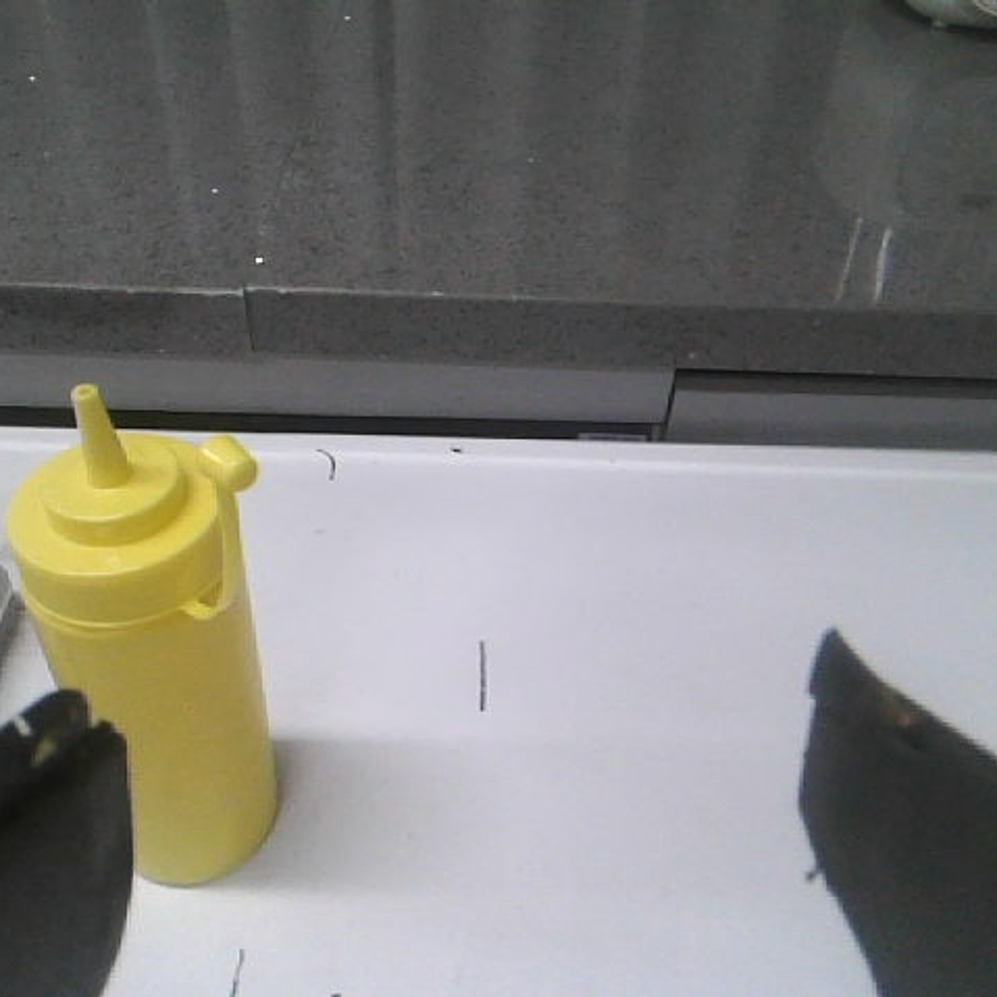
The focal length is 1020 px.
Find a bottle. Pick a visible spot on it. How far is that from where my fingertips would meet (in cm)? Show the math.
Where the fingertips would meet: pixel (463, 756), depth ≈ 11.7 cm
Bottle: pixel (125, 521), depth ≈ 27.2 cm
Ahead = object depth - fingertip depth = 27.2 - 11.7 = 15.5 cm
Right of the fingertips ≈ -8.5 cm
Down from the fingertips ≈ -2.0 cm
Total distance = √(ahead² + right² + down²) = √(15.5² + (-8.5)² + (-2.0)²) = 17.8 cm
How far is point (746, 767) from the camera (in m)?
0.415
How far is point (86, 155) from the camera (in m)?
0.619
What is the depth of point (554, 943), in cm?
35.9
